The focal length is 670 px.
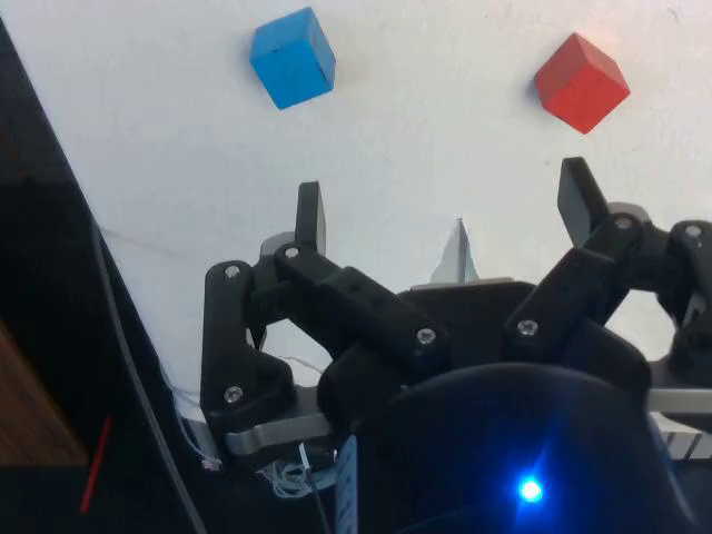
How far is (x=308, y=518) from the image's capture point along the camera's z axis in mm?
1060

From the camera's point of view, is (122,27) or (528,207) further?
(528,207)

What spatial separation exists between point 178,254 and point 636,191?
1.571 feet

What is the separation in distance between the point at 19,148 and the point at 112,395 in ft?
2.503

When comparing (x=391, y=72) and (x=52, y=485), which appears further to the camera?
(x=52, y=485)

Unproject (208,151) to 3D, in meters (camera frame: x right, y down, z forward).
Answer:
(-0.142, -0.120, 0.642)

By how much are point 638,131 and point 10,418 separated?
0.946 metres

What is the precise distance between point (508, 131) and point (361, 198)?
0.157 metres

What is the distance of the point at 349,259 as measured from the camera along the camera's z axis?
74.1 centimetres

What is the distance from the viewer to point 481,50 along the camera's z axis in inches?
22.21

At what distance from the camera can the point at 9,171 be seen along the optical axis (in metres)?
1.674

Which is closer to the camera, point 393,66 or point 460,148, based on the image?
point 393,66

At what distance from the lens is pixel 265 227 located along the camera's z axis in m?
0.711

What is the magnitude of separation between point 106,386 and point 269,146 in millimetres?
760

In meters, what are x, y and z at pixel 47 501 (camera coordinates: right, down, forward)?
(-0.496, 0.355, 1.089)

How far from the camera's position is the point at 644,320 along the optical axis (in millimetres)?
812

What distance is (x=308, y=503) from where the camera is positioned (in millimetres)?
1073

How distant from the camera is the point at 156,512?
1.071 meters

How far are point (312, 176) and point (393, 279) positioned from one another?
0.547 feet

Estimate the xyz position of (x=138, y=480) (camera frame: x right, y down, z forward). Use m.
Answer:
(-0.355, 0.325, 1.101)

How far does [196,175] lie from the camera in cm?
66.3

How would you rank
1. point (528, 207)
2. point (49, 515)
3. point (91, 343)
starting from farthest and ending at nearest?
point (91, 343)
point (49, 515)
point (528, 207)

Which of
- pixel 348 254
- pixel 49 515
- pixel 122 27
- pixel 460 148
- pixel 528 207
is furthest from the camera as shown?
pixel 49 515
